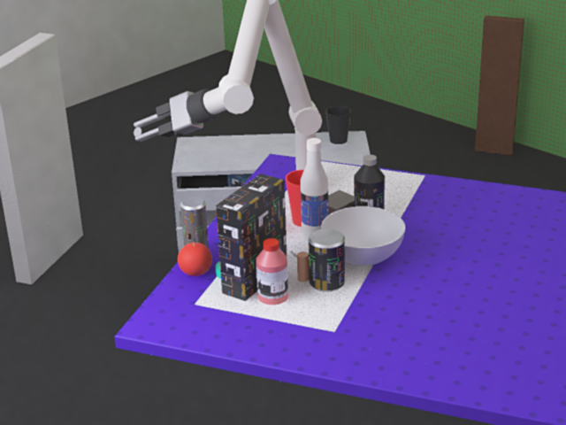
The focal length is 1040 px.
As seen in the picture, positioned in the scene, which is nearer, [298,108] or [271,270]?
[271,270]

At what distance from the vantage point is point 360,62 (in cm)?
526.6

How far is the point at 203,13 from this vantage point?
576.2 centimetres

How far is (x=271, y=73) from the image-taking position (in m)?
5.611

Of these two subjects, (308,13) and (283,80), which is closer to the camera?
(283,80)

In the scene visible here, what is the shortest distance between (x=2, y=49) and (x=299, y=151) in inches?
112.82

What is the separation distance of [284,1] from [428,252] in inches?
136.53

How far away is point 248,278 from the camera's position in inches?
82.20

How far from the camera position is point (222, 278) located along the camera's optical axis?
6.912ft

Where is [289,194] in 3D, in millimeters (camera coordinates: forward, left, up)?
(2331, -15, 41)

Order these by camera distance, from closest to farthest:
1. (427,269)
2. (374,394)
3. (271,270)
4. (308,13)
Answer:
(374,394), (271,270), (427,269), (308,13)

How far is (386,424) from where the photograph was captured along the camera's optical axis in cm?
308.6

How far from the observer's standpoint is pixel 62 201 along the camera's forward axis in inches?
155.06

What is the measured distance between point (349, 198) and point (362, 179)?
0.353ft

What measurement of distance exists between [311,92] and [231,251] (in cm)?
338.5

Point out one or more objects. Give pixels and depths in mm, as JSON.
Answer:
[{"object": "can", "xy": [326, 259], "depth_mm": 2081}, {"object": "bottle", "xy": [271, 274], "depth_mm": 2051}]

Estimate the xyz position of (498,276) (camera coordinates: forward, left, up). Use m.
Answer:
(2.155, -0.445, -0.132)

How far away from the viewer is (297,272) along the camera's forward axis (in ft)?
7.072
